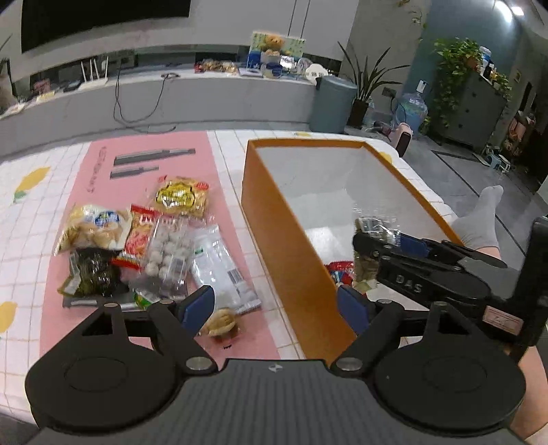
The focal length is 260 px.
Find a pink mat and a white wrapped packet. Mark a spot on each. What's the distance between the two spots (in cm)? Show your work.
Pink mat: pixel (102, 178), depth ≈ 39.0 cm
White wrapped packet: pixel (219, 267), depth ≈ 30.5 cm
Difference across the image ≈ 28.9 cm
Depth difference = 39.0 - 30.5 = 8.5 cm
Total distance = √(difference across the image² + depth difference²) = √(28.9² + 8.5²) = 30.1 cm
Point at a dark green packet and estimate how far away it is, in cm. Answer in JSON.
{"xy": [90, 272], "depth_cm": 24.6}
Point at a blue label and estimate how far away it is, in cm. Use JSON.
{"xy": [107, 217], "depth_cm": 29.3}
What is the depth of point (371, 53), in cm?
157.4
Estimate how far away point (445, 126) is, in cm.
199.8
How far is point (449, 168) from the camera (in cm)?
179.0
